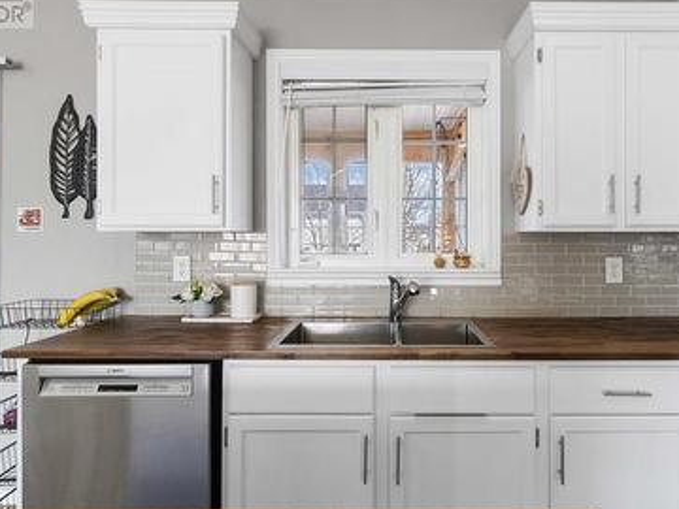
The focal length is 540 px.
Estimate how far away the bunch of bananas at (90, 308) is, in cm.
243.8
